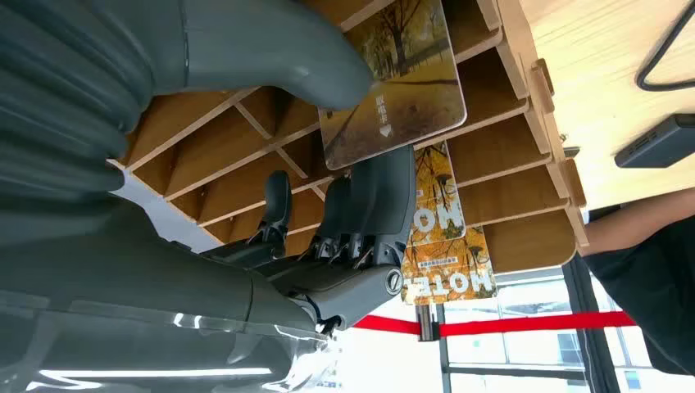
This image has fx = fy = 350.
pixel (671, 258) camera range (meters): 0.618
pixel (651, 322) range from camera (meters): 0.606
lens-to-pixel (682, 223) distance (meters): 0.603
